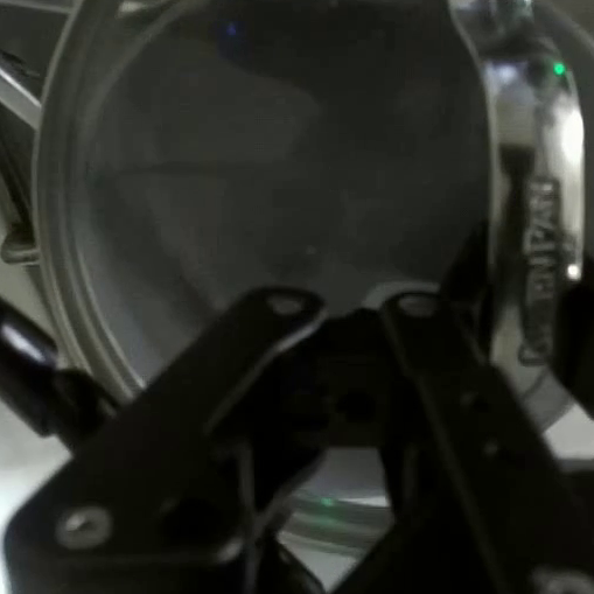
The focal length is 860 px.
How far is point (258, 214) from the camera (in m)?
0.185
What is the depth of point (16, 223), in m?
0.365
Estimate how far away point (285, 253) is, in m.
0.187
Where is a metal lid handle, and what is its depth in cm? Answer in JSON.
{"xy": [524, 111], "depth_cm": 13.9}
